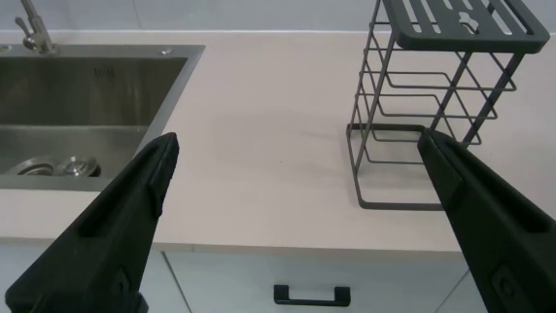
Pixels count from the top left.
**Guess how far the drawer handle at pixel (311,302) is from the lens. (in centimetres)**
approx. 39.8 cm

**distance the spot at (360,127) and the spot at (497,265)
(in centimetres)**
approx. 38.6 cm

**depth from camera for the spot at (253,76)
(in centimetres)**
approx. 59.0 cm

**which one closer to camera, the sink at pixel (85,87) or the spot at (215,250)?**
the spot at (215,250)

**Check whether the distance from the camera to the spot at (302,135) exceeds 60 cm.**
no

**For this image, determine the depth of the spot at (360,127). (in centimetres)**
approx. 45.9 cm

